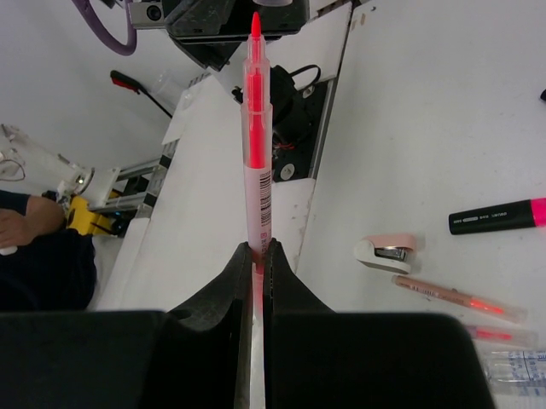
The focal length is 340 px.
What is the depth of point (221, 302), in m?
0.08
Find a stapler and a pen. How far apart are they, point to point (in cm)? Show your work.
Stapler: at (384, 251), depth: about 38.0 cm
Pen: at (514, 314), depth: about 29.6 cm
Difference in the image plane: about 10.0 cm
Depth difference = 38.0 - 29.6 = 8.4 cm
Distance = sqrt(difference in the image plane^2 + depth difference^2) = sqrt(10.0^2 + 8.4^2) = 13.1 cm
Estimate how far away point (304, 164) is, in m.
0.55
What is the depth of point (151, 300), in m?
0.70
